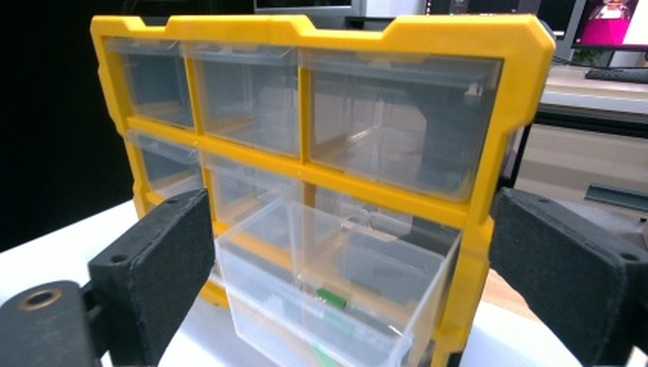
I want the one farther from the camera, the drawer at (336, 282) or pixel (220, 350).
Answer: pixel (220, 350)
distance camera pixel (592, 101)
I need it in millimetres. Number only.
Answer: 994
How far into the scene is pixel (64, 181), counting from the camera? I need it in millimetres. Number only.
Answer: 790
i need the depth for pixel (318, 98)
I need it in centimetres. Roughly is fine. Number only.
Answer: 22
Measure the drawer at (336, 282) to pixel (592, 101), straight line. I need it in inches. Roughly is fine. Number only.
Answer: 45
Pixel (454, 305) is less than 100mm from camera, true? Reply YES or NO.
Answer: NO
